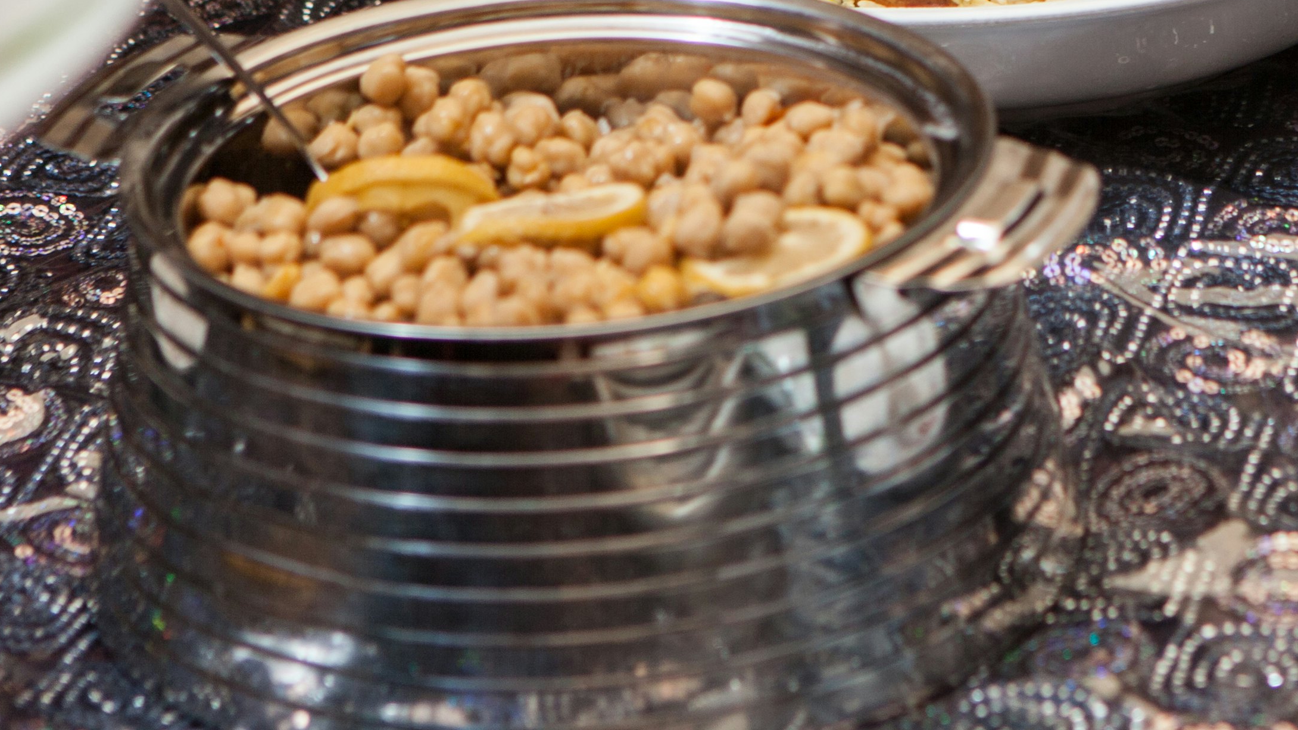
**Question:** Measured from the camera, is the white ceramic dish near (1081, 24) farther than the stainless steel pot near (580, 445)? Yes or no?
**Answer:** Yes

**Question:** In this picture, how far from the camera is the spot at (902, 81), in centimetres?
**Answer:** 118.9 centimetres, roughly.

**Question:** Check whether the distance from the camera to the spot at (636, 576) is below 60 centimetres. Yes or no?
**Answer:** No

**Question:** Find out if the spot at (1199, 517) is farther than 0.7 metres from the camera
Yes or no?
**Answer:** Yes

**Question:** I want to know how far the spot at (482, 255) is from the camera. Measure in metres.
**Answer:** It's roughly 1.134 metres from the lens.

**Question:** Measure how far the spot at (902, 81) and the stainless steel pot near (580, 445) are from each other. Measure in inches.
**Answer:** Best guess: 6.4 inches.

